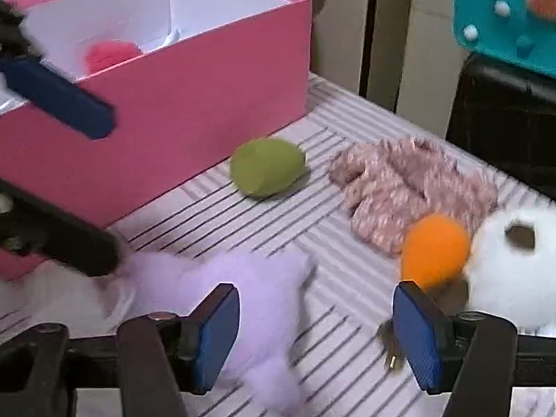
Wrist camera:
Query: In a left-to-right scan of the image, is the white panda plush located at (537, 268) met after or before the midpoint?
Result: after
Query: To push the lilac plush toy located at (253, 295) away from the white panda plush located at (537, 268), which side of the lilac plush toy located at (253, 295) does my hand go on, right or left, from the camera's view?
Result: right
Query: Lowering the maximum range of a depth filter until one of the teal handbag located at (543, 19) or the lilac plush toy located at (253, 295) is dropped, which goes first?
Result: the teal handbag
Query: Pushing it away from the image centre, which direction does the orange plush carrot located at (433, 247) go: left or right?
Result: right
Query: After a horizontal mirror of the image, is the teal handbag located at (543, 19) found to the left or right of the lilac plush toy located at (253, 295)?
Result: left
